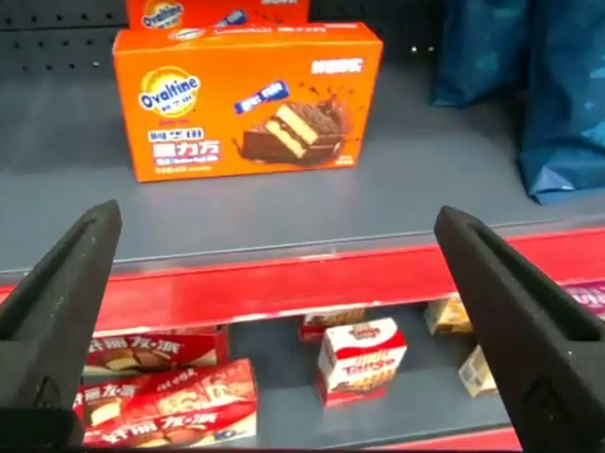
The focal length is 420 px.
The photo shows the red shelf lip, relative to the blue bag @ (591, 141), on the left.
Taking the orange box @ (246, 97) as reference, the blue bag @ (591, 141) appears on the right side in the photo.
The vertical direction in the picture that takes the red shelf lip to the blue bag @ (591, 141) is up.
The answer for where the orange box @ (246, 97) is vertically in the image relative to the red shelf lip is up.
